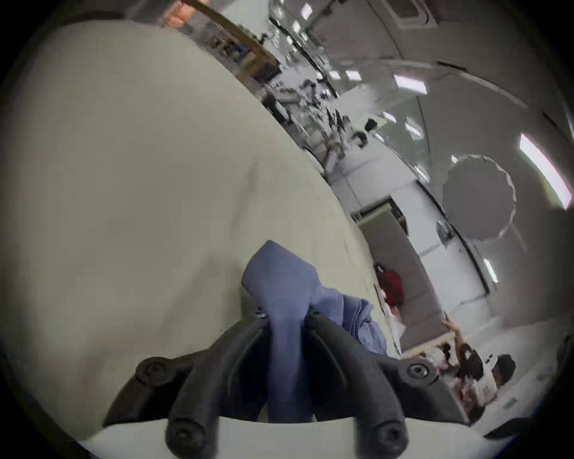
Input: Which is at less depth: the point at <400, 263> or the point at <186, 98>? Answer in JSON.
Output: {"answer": "point at <186, 98>"}
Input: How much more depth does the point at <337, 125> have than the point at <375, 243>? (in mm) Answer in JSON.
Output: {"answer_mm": 754}
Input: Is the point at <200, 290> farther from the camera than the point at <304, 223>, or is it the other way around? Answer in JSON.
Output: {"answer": "point at <304, 223>"}
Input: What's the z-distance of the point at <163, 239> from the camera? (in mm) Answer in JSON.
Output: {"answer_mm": 97}
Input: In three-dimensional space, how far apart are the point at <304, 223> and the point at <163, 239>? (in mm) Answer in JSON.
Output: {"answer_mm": 280}
